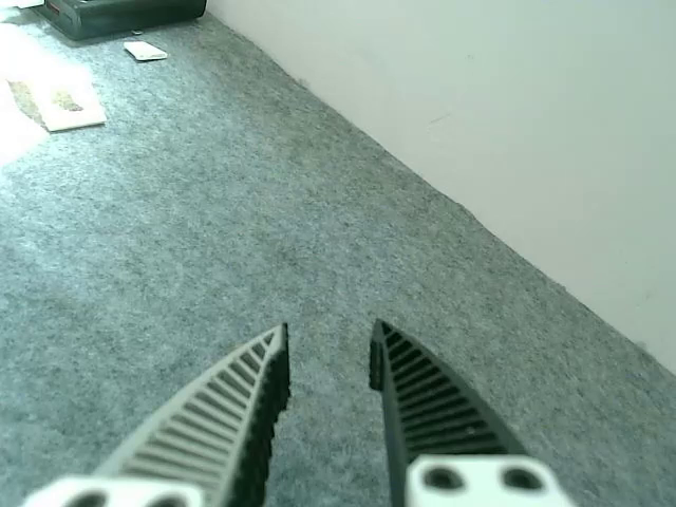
Estimate how far the pale sheet near x=57, y=102 lies from the small card near x=146, y=51 in the physical scene. Tell me briefly. About 4.2 inches apart.
What's the depth of pixel x=440, y=421 in this frame? Answer in a sentence. The camera is 3.5 inches from pixel x=440, y=421.
Compute the depth of the pale sheet near x=57, y=102 in camera coordinates. Answer in a sentence. The depth is 12.1 inches.
camera to the small card near x=146, y=51 longer than camera to pixel x=63, y=287? (yes/no) yes
